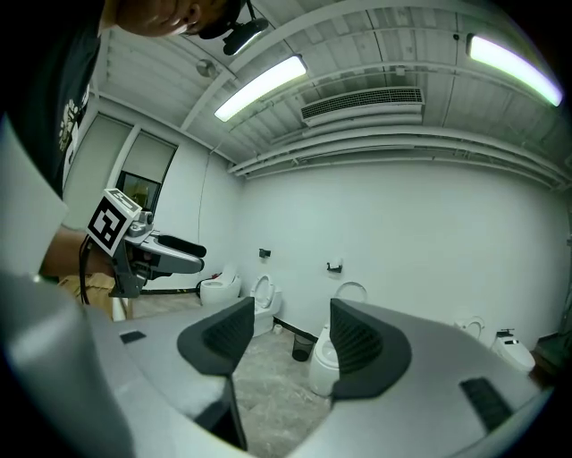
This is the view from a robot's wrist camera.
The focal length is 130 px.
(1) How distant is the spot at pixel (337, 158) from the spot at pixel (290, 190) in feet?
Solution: 2.9
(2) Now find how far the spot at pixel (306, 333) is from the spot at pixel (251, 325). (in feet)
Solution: 6.8
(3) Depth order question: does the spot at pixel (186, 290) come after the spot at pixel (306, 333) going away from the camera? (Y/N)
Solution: Y
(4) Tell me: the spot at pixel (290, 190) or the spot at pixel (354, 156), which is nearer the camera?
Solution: spot at pixel (354, 156)
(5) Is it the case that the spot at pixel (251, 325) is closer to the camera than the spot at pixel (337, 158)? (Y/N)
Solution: Y
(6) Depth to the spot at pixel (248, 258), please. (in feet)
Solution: 8.3
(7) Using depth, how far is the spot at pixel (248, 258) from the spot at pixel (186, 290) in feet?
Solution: 4.6
